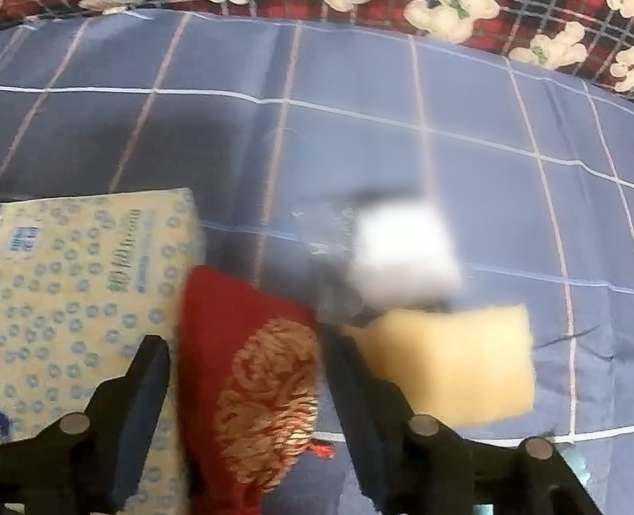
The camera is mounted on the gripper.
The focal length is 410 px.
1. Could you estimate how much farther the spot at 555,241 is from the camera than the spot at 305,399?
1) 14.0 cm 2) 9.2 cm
2) 9.2 cm
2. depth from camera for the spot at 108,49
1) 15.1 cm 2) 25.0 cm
2) 25.0 cm
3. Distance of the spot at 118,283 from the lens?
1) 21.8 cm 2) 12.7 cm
2) 12.7 cm
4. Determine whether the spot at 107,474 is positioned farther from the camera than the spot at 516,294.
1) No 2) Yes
1) No
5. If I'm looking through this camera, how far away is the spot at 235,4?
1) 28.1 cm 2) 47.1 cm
1) 28.1 cm
